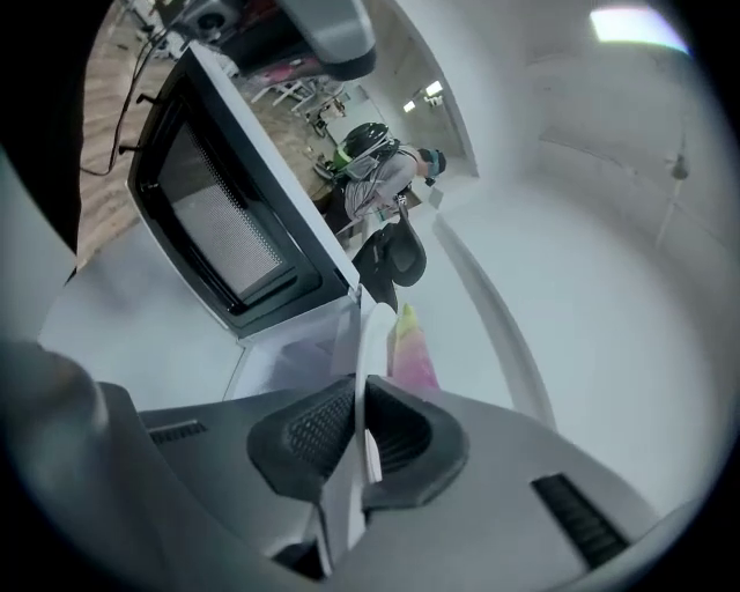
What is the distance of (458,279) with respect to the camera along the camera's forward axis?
4.768 ft

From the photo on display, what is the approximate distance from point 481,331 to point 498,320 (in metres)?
0.146

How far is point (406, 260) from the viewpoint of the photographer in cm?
57.7

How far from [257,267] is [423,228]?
233.1 cm

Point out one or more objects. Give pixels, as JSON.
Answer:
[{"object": "eggplant", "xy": [412, 347]}]

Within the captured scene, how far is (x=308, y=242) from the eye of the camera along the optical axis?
15.2 cm

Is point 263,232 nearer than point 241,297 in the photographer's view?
Yes

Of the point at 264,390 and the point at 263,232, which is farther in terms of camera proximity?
the point at 264,390

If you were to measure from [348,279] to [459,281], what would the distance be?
4.929 ft

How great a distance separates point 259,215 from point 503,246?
1.689 m

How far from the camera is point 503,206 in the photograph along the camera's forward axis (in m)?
1.502

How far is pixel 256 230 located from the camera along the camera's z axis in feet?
0.535

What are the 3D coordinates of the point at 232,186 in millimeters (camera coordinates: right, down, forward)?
(-133, -104, 132)

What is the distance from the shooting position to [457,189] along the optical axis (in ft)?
6.098

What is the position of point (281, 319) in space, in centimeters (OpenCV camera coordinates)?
(-11.3, 3.7, 21.5)

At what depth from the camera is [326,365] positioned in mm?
328

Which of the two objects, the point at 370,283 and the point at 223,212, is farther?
the point at 370,283

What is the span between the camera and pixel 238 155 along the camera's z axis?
0.109 m
